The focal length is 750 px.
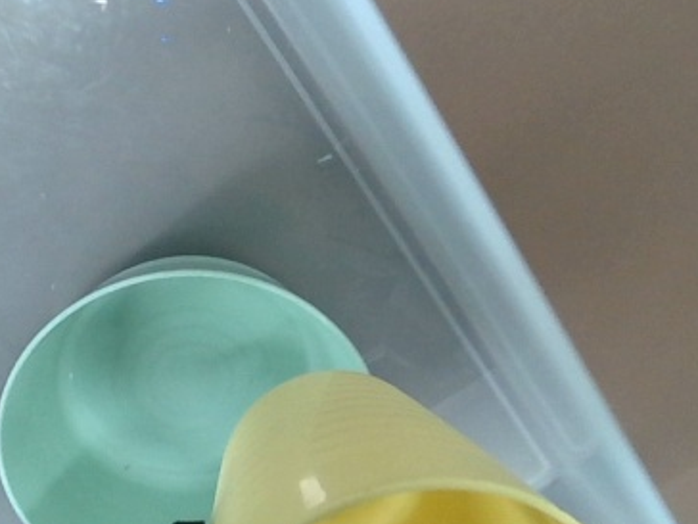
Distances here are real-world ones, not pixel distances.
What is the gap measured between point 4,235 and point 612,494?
0.878ft

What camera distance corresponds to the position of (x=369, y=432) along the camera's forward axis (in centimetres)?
15.1

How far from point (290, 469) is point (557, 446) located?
20.0cm

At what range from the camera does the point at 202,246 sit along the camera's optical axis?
0.834 ft

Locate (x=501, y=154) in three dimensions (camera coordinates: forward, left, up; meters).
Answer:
(0.266, -0.052, 0.037)

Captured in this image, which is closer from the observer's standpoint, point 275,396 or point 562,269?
point 275,396

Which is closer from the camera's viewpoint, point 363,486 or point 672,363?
point 363,486

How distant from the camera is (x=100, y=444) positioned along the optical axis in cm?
26.0

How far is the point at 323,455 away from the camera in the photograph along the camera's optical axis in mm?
144

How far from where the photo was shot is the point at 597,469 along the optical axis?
32.4cm

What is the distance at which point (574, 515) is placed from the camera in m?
0.330

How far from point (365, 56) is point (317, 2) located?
0.90 inches

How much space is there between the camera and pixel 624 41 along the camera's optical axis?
26.2 centimetres

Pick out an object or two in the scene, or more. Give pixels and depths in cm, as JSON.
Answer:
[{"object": "bowl", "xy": [139, 411], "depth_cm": 26.6}]

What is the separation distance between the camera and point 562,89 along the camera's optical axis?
263mm

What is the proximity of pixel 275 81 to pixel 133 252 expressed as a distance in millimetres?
75

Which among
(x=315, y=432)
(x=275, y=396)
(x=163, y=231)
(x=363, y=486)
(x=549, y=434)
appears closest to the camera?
(x=363, y=486)

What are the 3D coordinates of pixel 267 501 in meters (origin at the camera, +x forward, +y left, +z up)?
(0.138, 0.015, -0.045)
